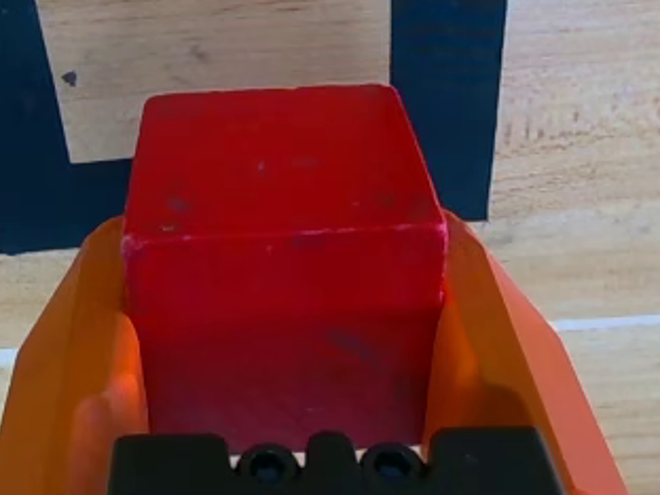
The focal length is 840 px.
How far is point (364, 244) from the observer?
10.8cm

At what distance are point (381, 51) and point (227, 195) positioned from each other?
0.174ft

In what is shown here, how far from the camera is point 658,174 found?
6.68 inches

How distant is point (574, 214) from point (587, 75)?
0.031m

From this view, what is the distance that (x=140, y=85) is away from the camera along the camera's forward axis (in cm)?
15.0

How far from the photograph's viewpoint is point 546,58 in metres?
0.153

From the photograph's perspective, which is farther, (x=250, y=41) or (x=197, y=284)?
(x=250, y=41)

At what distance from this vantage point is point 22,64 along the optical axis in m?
0.145

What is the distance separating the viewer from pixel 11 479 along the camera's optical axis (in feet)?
0.292

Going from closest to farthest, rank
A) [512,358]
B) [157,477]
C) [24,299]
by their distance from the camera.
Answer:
[157,477], [512,358], [24,299]

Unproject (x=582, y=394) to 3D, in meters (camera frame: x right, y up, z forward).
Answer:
(0.030, -0.017, 0.105)

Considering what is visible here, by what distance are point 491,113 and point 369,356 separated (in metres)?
0.063

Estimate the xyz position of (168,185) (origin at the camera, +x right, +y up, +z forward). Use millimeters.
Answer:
(-22, 9, 112)

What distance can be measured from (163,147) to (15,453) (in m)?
0.048

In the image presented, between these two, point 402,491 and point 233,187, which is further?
point 233,187

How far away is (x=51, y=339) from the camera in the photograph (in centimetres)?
10.7

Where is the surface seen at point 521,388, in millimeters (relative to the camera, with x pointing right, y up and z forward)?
(22, -16, 101)

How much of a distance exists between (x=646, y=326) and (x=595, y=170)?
44 mm

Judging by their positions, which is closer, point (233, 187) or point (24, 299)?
point (233, 187)

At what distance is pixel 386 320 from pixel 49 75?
79mm

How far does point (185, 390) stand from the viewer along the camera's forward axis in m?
0.117

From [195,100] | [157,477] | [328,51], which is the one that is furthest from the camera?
[328,51]

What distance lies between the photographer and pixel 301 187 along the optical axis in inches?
4.46
